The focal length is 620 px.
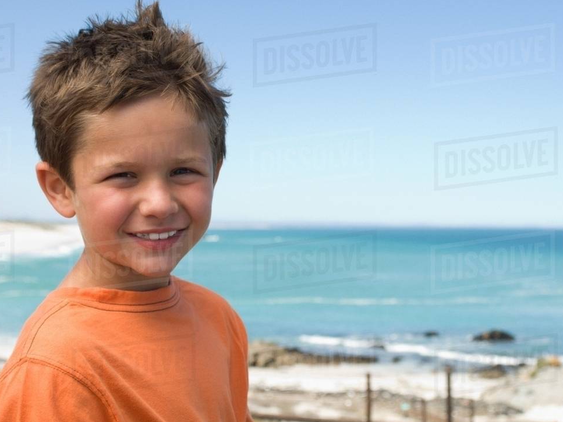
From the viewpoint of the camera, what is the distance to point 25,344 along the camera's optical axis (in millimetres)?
974

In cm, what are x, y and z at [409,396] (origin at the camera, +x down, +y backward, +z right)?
(350, -1149, 241)

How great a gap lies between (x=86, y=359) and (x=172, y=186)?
0.32 meters

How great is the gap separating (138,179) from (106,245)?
5.6 inches

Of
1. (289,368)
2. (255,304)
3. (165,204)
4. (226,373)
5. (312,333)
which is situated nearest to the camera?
(165,204)

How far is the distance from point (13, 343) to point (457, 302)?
18.4 metres

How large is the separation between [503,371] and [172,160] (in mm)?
14568

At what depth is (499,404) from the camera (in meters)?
11.0

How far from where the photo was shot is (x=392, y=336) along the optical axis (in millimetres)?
21140

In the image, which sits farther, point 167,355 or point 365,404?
point 365,404

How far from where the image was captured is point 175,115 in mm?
1089

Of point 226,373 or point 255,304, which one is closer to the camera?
point 226,373

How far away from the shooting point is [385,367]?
50.8 feet

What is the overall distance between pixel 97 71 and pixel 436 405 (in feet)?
36.1

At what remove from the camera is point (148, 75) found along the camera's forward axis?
1.09m

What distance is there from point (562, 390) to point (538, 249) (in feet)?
95.0

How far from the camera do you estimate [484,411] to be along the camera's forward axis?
34.5 feet

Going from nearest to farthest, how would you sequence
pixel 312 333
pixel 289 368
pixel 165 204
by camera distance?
pixel 165 204 → pixel 289 368 → pixel 312 333

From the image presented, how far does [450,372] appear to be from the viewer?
5585 mm

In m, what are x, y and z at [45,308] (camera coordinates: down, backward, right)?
(0.17, -1.06, -0.40)

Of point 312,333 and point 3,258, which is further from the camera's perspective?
point 3,258

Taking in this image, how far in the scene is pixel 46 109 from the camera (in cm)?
114

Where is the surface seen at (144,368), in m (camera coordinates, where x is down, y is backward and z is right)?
(0.27, -1.08, -0.24)
